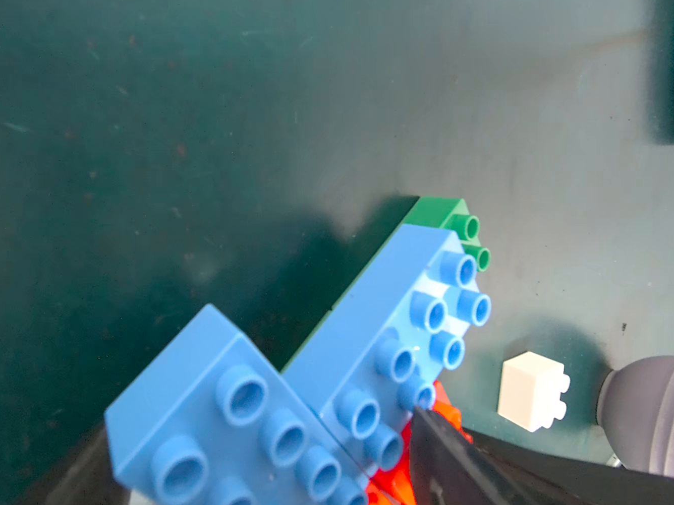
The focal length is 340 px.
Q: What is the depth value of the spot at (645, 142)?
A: 33.7 cm
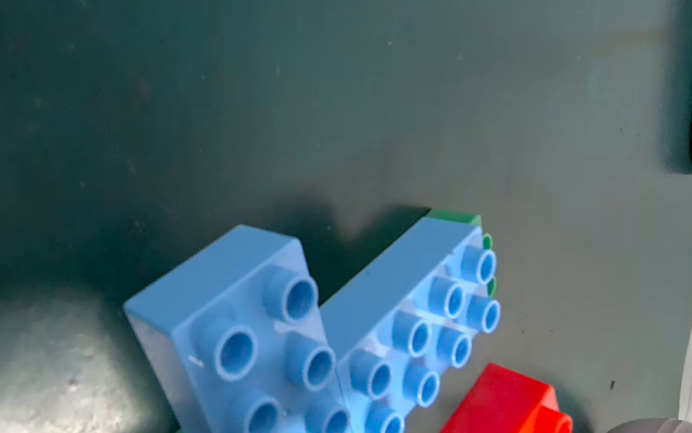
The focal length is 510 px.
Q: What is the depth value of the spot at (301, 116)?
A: 14.6 cm
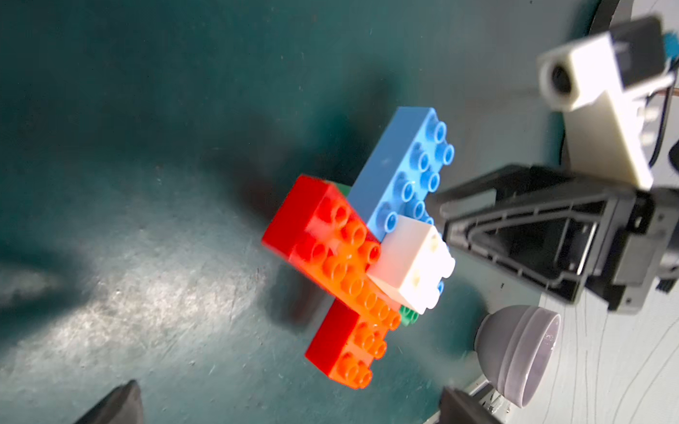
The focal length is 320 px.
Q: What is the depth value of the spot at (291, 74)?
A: 14.3 cm
